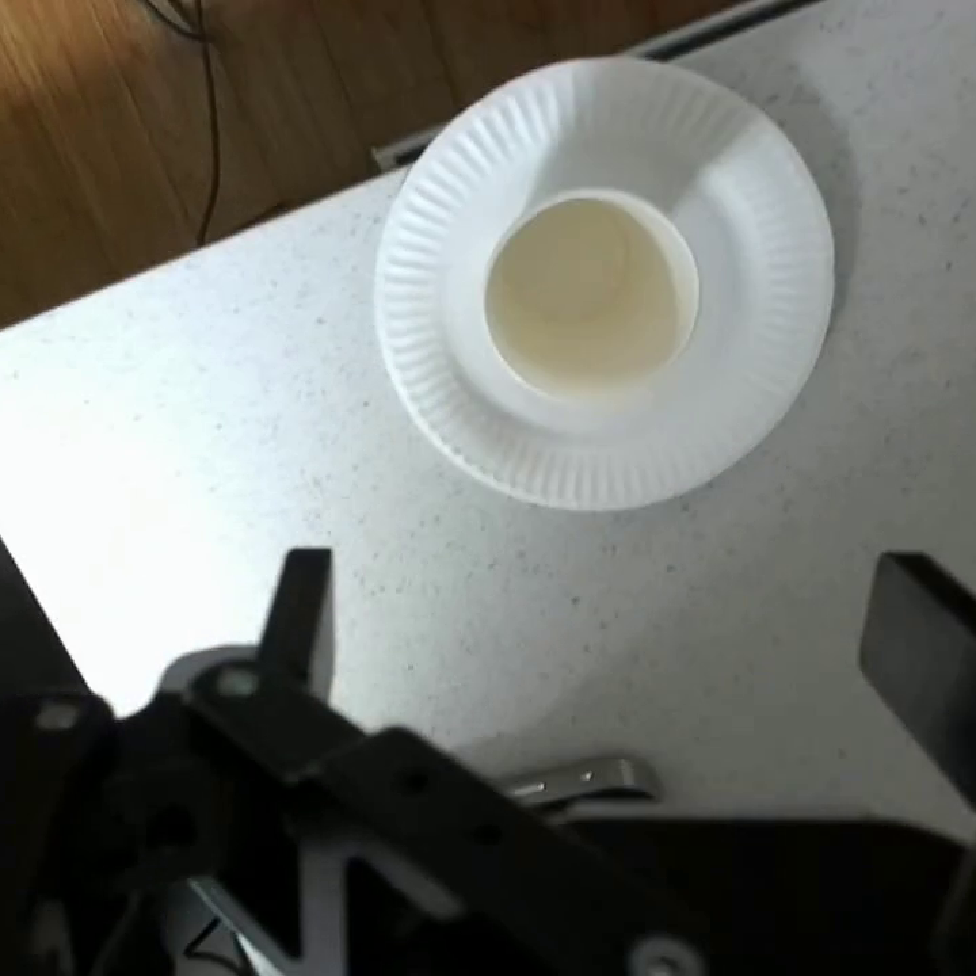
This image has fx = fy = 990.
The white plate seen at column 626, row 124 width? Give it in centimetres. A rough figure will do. Around 23 cm.
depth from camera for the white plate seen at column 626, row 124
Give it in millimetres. Around 471 mm.
